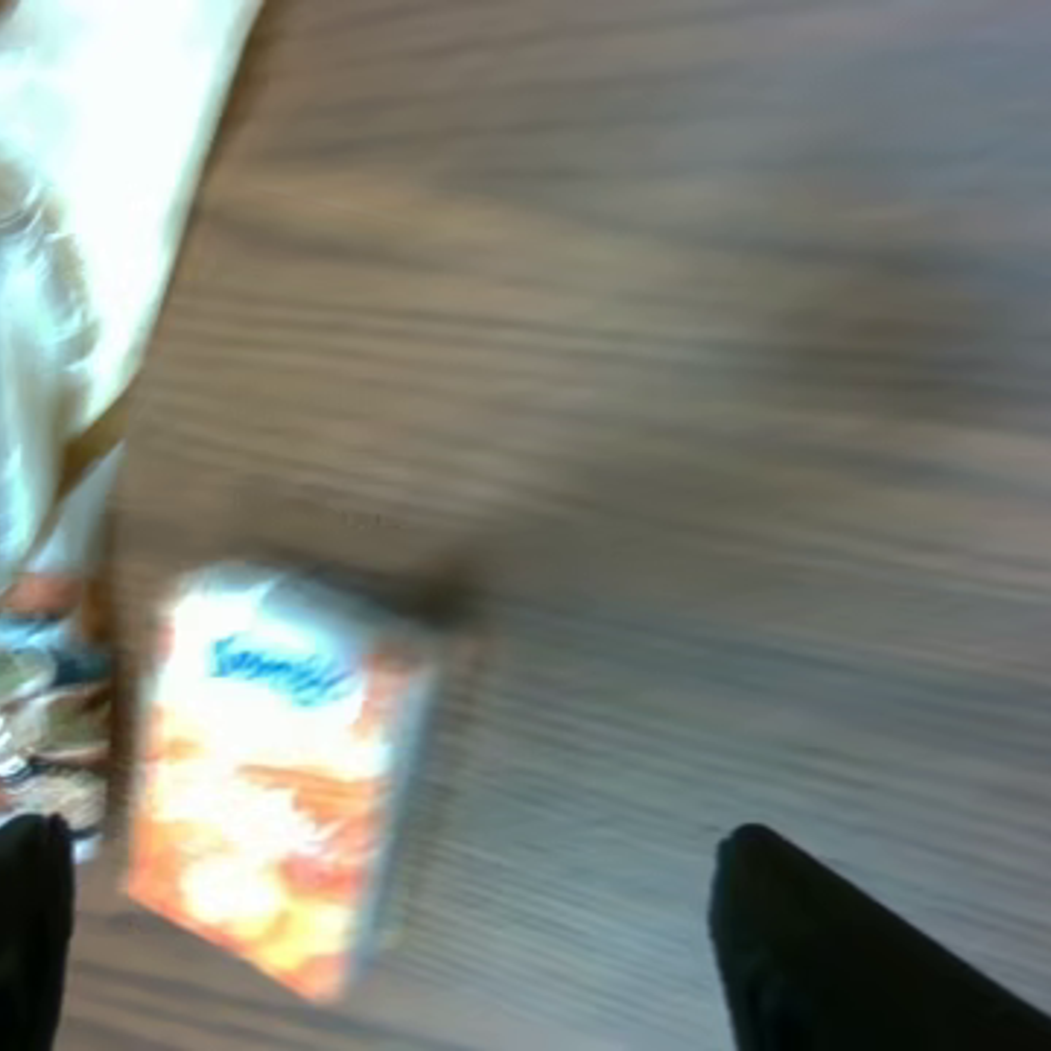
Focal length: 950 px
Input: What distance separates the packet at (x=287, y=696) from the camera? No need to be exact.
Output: 0.17m
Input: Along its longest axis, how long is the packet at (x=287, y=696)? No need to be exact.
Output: 0.08m
